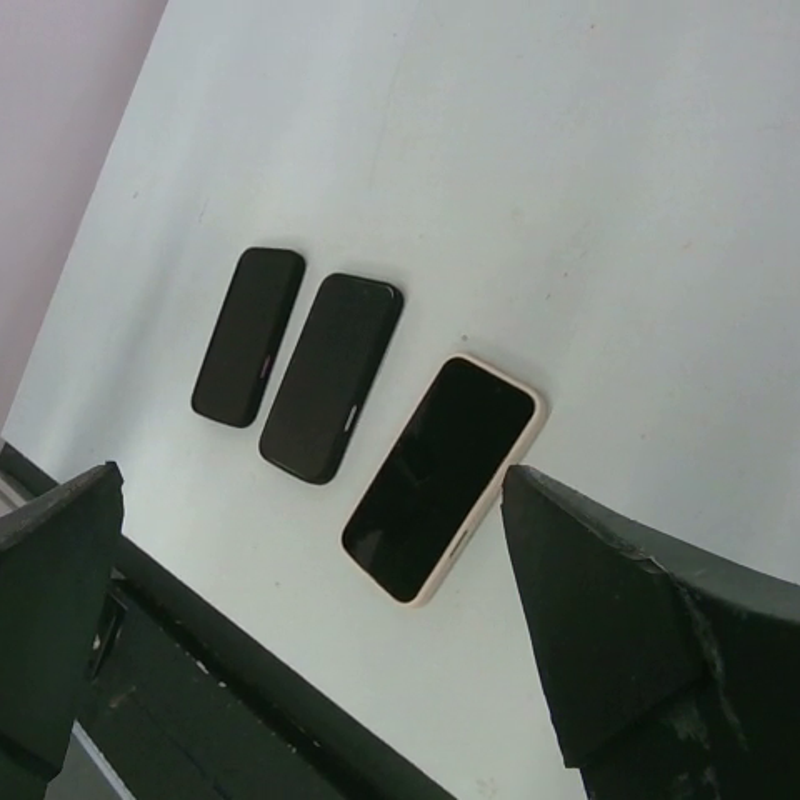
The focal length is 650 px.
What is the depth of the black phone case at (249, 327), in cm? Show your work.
Actual size ~ 14.8 cm
Edges: (218, 420), (276, 249)
Size in the image = sqrt((276 - 218)**2 + (420 - 249)**2) = 181 px
Depth = focal length * actual size / size in the image = 650 * 14.8 / 181 = 53.1 cm
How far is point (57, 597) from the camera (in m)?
0.113
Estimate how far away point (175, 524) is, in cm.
55.4
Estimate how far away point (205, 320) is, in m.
0.595
